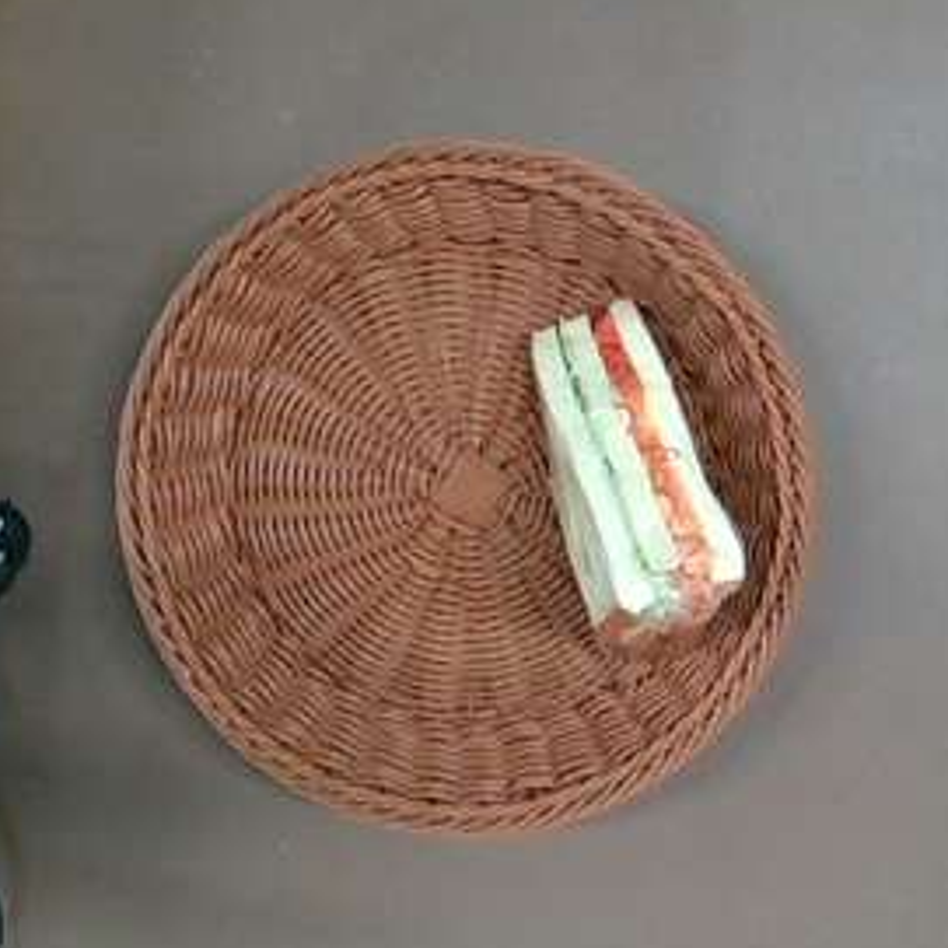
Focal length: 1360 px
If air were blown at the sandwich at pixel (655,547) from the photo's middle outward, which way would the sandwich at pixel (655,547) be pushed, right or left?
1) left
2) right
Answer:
2
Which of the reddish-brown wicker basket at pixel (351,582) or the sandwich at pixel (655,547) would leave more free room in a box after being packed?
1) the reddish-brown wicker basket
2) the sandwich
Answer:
2
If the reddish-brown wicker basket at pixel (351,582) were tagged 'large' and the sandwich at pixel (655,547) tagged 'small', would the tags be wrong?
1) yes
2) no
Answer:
2
